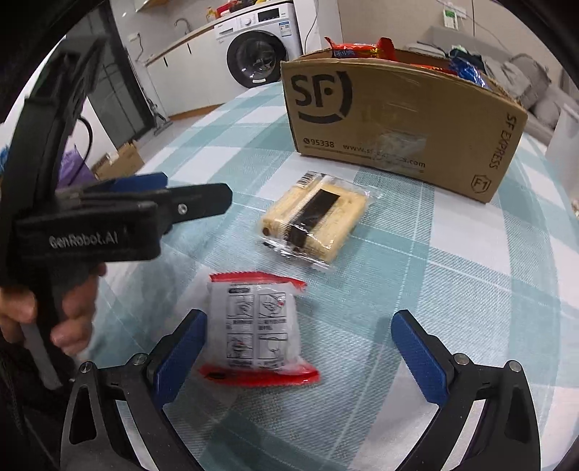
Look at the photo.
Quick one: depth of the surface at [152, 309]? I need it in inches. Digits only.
6.6

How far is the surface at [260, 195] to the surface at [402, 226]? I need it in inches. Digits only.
5.5

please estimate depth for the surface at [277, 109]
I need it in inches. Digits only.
13.8

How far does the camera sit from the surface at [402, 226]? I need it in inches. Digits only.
6.7

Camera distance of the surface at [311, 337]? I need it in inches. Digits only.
5.4

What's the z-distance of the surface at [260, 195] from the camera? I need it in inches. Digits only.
8.6

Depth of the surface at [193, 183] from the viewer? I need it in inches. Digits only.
10.2

